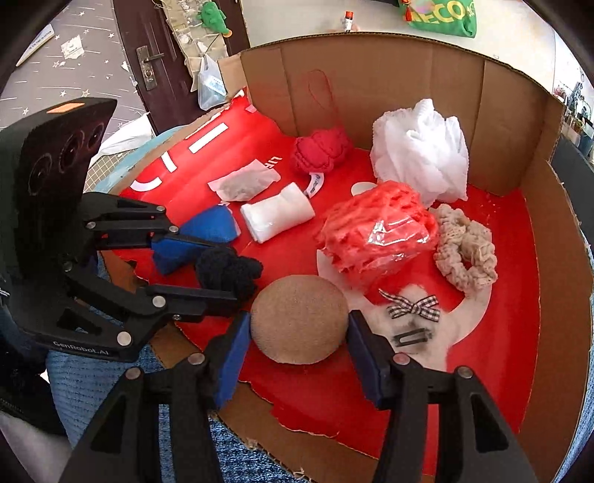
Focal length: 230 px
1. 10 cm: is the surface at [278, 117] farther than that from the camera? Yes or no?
yes
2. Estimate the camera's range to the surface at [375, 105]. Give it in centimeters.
18.4 cm
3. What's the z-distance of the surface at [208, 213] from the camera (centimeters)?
17.9 cm
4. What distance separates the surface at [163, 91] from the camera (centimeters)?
74.8 cm
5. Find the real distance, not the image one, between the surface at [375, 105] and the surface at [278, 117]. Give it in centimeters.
13.4 cm
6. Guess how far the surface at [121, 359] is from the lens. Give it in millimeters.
70 mm
